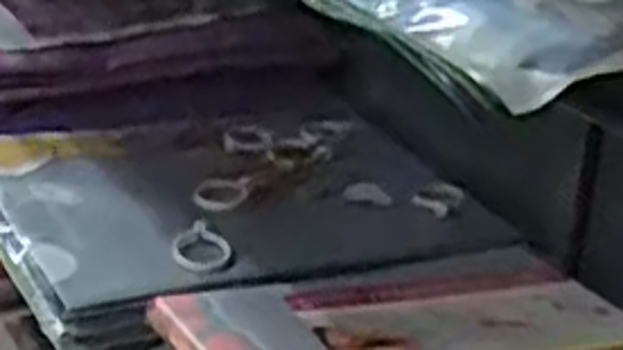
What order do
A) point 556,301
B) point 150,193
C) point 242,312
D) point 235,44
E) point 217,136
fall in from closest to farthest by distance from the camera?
point 242,312, point 556,301, point 150,193, point 217,136, point 235,44

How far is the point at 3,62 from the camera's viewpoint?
3.469 feet

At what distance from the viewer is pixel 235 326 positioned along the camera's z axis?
765mm

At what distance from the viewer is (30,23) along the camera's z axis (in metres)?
1.106

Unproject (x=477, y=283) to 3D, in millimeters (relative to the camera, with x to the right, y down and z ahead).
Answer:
(112, 73, 882)

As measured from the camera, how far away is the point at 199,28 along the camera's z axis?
1.177 meters

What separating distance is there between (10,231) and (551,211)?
395 mm

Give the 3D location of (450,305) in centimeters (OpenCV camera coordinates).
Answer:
(9.0, 8.5, 85.1)

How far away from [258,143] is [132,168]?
13.3cm

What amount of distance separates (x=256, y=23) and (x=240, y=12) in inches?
1.09

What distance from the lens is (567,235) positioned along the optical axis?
96.5cm

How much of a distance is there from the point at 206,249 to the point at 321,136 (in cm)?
21.4

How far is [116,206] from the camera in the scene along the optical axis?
988 millimetres

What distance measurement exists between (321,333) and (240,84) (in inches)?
18.78

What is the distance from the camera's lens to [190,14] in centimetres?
116.5

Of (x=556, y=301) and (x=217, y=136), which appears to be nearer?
(x=556, y=301)

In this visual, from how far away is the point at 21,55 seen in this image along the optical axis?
106.8 centimetres

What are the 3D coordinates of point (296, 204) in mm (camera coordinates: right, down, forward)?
(-12, 23, 1011)

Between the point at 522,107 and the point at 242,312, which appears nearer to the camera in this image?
the point at 522,107

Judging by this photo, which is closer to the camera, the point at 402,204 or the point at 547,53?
the point at 547,53

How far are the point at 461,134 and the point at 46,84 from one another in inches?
13.77

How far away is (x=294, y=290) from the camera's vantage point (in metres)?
0.845

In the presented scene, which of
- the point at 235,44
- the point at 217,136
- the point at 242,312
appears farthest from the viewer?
the point at 235,44
